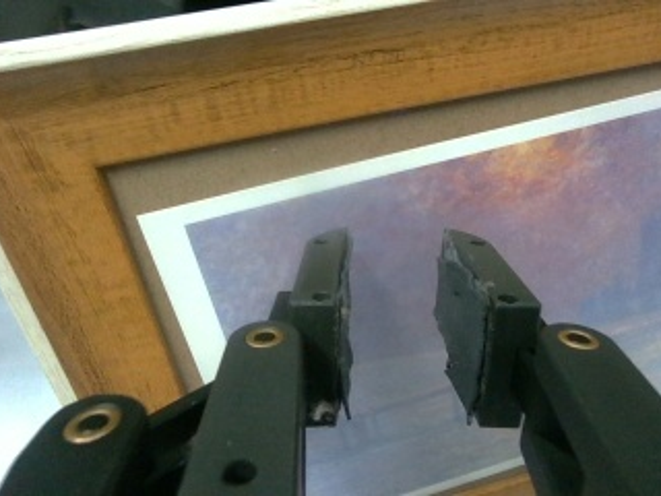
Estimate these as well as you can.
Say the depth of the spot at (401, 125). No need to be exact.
10 cm
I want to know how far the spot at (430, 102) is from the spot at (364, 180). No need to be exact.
2 cm
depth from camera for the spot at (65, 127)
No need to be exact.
11 cm
